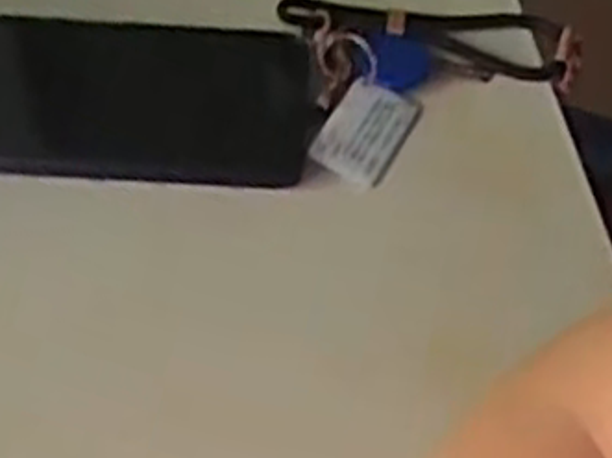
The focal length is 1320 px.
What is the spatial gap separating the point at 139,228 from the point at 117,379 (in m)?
0.069

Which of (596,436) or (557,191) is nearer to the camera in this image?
(596,436)

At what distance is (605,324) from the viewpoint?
402mm

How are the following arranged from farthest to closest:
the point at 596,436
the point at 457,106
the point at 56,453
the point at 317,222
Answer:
the point at 457,106
the point at 317,222
the point at 56,453
the point at 596,436

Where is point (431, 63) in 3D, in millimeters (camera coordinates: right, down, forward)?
(55, -72, 570)

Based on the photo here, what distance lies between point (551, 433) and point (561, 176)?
18.5 centimetres

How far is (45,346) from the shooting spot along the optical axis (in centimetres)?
47.6

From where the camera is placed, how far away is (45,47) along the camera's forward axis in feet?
1.861

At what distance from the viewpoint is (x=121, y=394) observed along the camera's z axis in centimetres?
46.4

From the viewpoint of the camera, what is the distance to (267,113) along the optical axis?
0.560 meters

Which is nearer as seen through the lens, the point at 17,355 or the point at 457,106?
the point at 17,355

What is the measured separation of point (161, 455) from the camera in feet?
1.463

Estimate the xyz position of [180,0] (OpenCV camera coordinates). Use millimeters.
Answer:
(-57, -104, 606)

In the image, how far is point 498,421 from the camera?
1.279ft

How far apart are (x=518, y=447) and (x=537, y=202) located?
169mm

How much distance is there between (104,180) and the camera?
20.88 inches

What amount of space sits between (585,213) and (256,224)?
0.136 metres

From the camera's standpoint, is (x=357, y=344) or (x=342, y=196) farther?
(x=342, y=196)

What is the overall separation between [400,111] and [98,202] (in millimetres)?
131

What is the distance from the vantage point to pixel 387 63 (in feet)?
1.848

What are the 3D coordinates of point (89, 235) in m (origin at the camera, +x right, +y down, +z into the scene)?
(-0.083, 0.003, 0.511)

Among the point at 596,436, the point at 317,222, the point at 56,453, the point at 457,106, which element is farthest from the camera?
the point at 457,106

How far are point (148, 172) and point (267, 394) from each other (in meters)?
0.120
